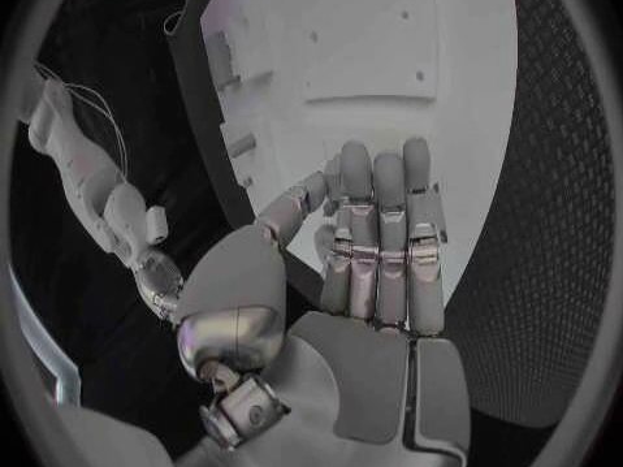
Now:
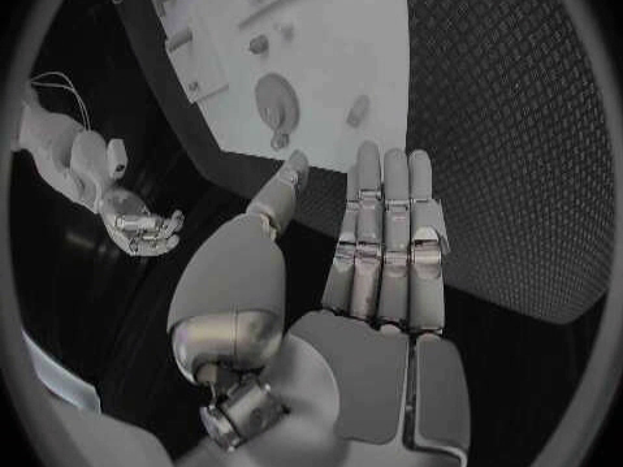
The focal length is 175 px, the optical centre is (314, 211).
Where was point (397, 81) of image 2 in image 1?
[445, 287]
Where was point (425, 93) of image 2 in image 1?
[463, 297]
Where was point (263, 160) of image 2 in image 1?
[304, 266]
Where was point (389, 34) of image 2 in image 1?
[452, 260]
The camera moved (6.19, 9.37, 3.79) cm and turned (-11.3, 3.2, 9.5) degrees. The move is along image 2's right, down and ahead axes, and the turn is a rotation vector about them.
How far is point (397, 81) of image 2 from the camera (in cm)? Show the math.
Same point in image 1: (445, 287)
Lens distortion: too large to triangulate
Depth by eye ≈ 11.7 cm
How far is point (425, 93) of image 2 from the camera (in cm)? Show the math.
Same point in image 1: (463, 297)
Lens distortion: too large to triangulate
Depth by eye ≈ 11.2 cm
